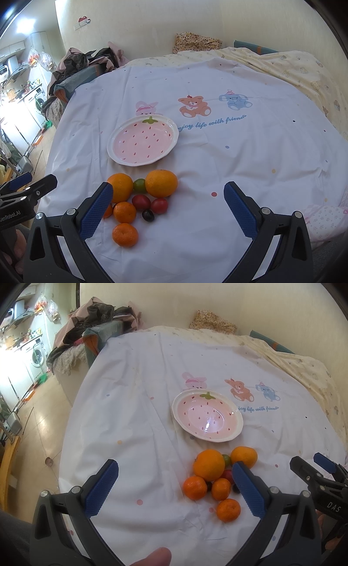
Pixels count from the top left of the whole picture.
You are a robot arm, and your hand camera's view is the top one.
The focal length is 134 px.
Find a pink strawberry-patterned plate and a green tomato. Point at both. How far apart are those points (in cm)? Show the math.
Pink strawberry-patterned plate: pixel (114, 152), depth ≈ 33.9 cm
Green tomato: pixel (139, 185), depth ≈ 26.1 cm
Gap across the image ≈ 10.6 cm
Depth gap = 33.9 - 26.1 = 7.8 cm
Distance = sqrt(gap across the image^2 + depth gap^2) = sqrt(10.6^2 + 7.8^2) = 13.2 cm
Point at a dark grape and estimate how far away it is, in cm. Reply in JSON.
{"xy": [148, 215], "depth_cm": 21.5}
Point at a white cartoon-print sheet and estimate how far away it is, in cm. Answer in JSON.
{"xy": [239, 152], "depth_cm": 28.6}
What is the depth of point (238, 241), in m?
0.152
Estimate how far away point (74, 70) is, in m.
0.644
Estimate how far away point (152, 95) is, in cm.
53.8
